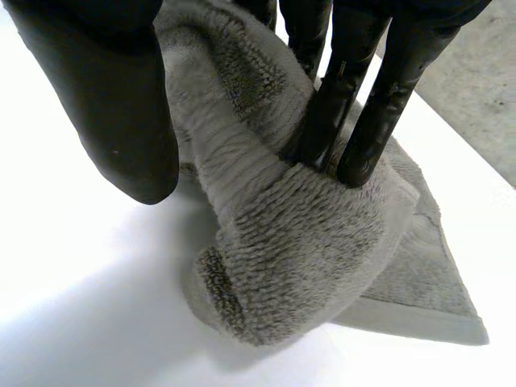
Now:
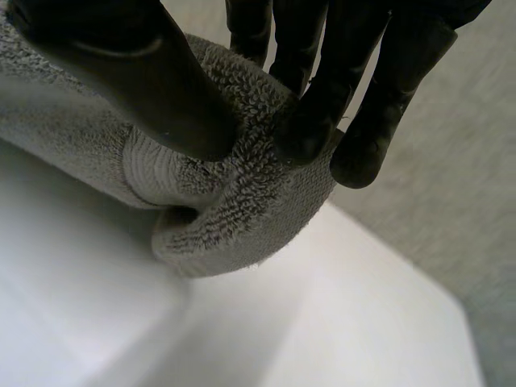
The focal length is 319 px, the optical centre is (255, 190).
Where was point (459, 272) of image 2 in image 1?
out of view
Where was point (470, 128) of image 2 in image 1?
out of view
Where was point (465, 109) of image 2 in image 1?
out of view
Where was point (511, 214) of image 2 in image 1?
out of view
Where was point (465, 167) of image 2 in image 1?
out of view
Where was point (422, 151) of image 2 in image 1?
out of view
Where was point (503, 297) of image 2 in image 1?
out of view
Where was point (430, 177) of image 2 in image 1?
out of view
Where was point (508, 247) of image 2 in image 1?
out of view
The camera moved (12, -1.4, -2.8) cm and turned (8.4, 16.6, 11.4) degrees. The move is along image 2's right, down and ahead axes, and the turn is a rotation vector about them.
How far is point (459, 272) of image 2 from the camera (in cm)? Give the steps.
Match in image 1: out of view, so can't triangulate
Estimated depth ≈ 61.4 cm
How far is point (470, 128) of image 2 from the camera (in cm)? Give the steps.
Match in image 1: out of view, so can't triangulate
Estimated depth ≈ 54.1 cm
